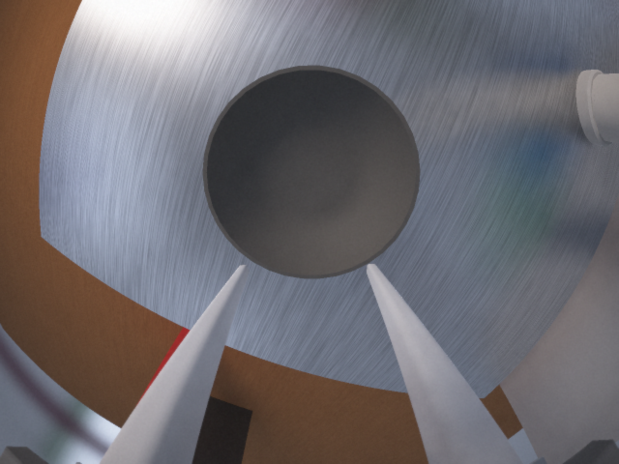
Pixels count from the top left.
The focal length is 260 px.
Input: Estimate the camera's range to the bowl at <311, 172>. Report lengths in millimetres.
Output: 178 mm.
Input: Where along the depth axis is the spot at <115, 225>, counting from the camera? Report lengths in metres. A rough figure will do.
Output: 0.20 m.
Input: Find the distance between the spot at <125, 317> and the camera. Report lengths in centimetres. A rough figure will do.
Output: 135 cm.
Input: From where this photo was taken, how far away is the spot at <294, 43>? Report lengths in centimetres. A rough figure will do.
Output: 15 cm.
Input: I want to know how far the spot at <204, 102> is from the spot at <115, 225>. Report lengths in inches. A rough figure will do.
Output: 6 in.
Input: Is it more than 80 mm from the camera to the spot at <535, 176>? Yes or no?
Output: Yes.
